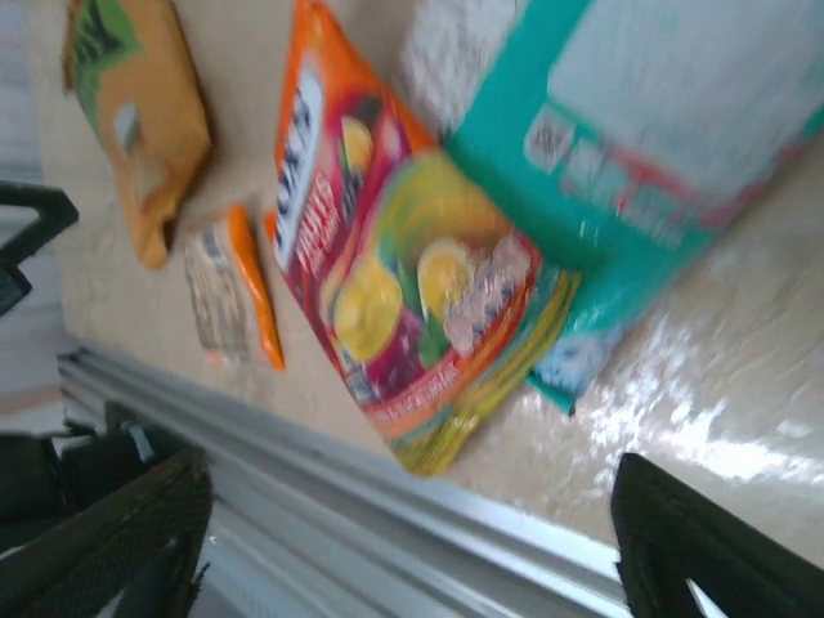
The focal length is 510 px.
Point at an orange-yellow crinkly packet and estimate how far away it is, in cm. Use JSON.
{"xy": [433, 305], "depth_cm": 16.0}
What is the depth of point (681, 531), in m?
0.07
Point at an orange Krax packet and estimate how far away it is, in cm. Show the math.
Pixel: (229, 299)
Edges: (211, 220), (244, 360)
Span in pixels = √((244 - 211)² + (360 - 220)²) = 144 px
Physical span ≈ 8.9 cm
Distance from the camera = focal length × physical span / span in pixels = 510 × 8.9 / 144 = 31.5 cm
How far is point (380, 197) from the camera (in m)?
0.17
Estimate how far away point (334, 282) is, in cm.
20.2
